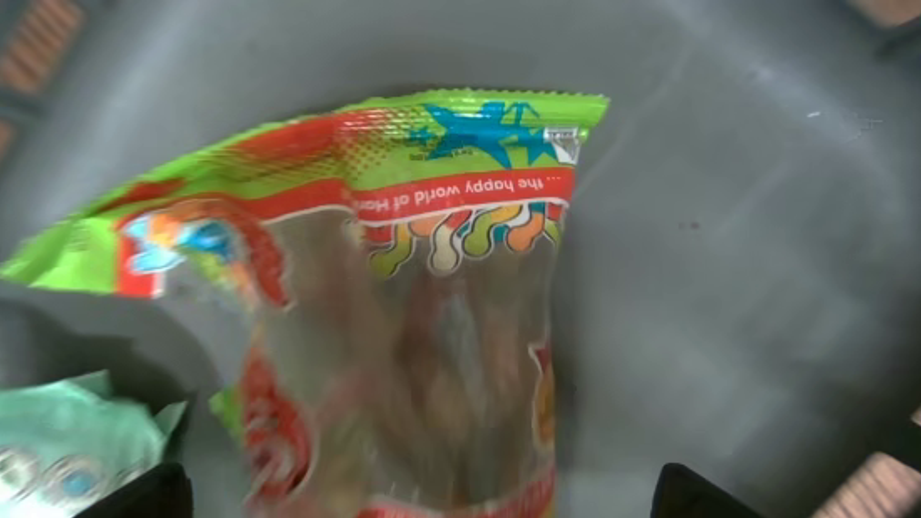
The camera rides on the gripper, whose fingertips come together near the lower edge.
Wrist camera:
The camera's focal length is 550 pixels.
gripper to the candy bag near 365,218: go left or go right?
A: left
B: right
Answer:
A
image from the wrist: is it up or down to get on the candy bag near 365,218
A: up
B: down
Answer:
A
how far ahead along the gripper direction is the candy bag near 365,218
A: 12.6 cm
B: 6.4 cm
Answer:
B
